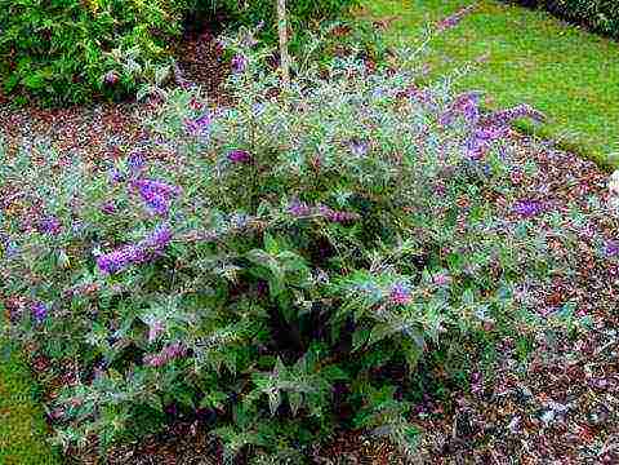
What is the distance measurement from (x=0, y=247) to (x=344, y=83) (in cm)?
205

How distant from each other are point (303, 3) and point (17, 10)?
2.23 m

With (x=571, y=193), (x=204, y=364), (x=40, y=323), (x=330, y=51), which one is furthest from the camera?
(x=330, y=51)

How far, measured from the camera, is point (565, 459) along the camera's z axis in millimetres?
3005

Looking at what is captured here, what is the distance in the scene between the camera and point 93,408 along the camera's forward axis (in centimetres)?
276

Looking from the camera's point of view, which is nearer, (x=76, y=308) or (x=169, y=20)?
(x=76, y=308)

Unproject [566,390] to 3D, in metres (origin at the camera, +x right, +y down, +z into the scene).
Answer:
(1.03, 0.63, 3.28)

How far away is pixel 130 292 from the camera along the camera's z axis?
9.41ft

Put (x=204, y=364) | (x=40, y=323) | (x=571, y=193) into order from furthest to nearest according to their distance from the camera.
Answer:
(x=571, y=193) → (x=40, y=323) → (x=204, y=364)

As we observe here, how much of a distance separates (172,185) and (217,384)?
0.73 meters

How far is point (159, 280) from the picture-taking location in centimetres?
284

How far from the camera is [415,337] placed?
2.42 m

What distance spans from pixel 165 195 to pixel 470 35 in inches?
211

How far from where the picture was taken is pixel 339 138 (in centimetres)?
284

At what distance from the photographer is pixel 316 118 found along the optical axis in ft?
9.63

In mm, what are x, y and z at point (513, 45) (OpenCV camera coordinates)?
(1801, -1642, 7211)

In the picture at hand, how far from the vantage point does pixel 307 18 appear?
21.2 feet

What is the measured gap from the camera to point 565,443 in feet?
10.1

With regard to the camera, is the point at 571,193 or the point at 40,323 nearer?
the point at 40,323

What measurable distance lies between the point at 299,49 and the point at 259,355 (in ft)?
12.8

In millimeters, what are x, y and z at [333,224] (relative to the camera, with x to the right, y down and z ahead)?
(80, -28, 2725)

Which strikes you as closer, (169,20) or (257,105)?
(257,105)

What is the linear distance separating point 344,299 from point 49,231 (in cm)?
127
